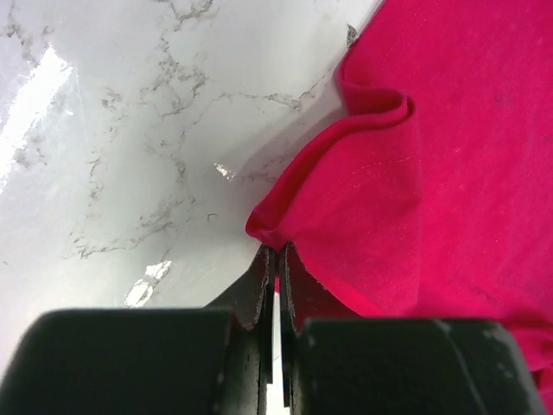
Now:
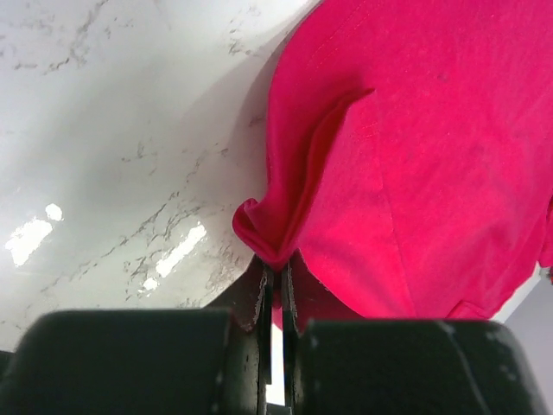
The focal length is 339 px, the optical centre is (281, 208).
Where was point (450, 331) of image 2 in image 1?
on the gripper
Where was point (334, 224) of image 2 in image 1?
hidden
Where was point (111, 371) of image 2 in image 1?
on the gripper
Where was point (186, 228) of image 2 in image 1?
hidden
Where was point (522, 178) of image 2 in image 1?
out of view
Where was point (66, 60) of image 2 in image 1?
out of view
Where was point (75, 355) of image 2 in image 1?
on the gripper
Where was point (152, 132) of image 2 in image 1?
hidden
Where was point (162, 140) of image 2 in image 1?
hidden
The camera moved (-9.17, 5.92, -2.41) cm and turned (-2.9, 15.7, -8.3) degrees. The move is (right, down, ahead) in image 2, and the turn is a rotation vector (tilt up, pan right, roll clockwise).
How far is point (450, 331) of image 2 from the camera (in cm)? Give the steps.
Same point in image 1: it moves with the camera, so can't triangulate
Estimated depth: about 3.2 cm
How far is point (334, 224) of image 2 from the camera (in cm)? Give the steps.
Same point in image 1: hidden, so can't triangulate
Estimated depth: about 19.1 cm
